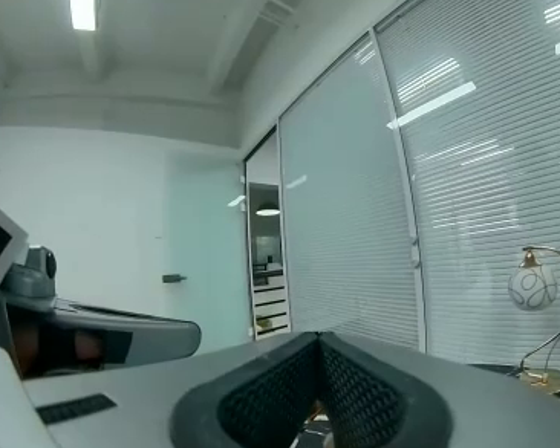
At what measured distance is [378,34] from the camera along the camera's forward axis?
1.009m

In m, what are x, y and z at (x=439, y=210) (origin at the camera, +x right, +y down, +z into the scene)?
(0.616, -0.053, 0.756)

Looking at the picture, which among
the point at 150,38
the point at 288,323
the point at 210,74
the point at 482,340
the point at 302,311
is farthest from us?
the point at 210,74

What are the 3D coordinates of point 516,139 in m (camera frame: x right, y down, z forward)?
(0.759, -0.282, 0.484)

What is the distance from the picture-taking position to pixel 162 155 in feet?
8.434

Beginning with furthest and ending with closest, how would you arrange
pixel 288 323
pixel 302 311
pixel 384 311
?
pixel 288 323 > pixel 302 311 > pixel 384 311

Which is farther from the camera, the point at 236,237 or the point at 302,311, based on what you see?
the point at 236,237

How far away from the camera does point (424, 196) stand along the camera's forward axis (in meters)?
0.820

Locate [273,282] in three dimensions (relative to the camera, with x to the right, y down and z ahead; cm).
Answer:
(-10.6, 80.3, 315.2)

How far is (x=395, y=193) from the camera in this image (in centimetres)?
95.3

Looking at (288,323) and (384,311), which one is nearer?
(384,311)

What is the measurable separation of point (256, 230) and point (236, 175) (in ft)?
2.492

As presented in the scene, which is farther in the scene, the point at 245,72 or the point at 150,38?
the point at 245,72

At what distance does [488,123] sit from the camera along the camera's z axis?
1.854 ft

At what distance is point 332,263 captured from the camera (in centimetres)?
134.6

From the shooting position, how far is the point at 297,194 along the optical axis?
1737mm

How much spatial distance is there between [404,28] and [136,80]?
10.471 feet

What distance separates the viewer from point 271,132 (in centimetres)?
234.2

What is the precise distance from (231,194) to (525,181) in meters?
2.810

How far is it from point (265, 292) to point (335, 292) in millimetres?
1967

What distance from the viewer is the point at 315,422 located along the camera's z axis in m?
0.483

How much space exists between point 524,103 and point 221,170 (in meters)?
2.903

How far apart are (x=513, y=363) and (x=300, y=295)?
135.8cm
